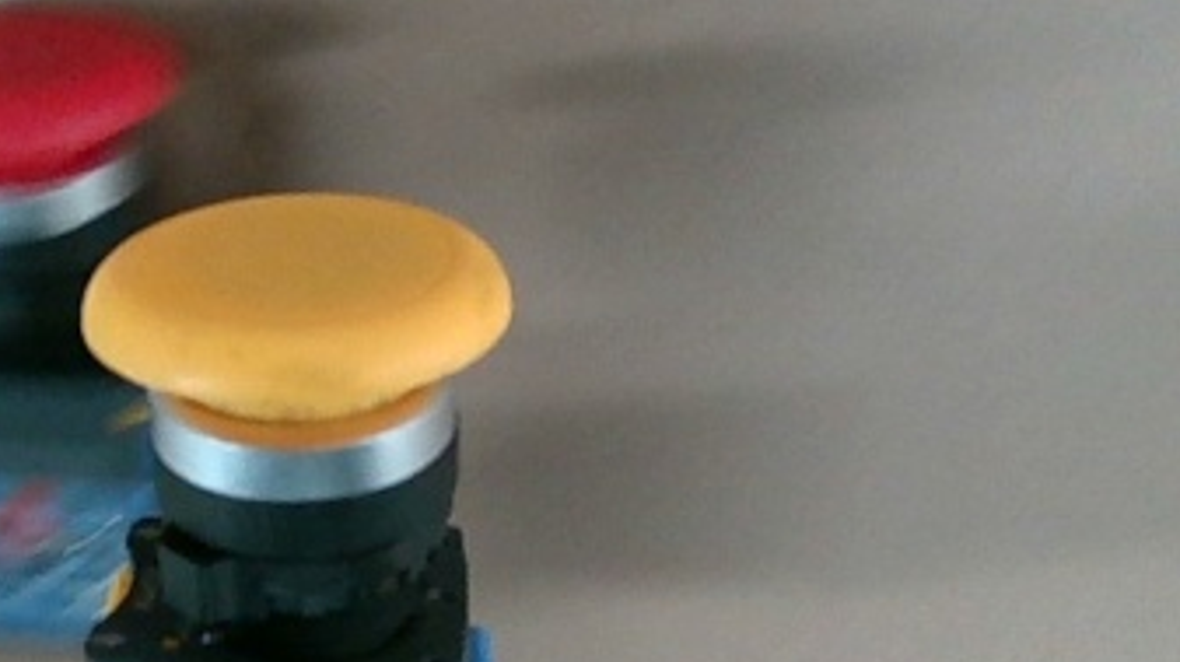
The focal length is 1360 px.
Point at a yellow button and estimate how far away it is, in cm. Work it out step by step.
Position in the image: (295, 306)
Edges: (85, 322), (507, 294)
Size in the image = √((507 - 85)² + (322 - 294)²) = 423 px
True size ≈ 4.0 cm
Depth = focal length · true size / size in the image = 1360 · 4.0 / 423 = 12.9 cm
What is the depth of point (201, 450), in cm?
12.3
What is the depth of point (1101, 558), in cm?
18.8
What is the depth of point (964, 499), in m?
0.186
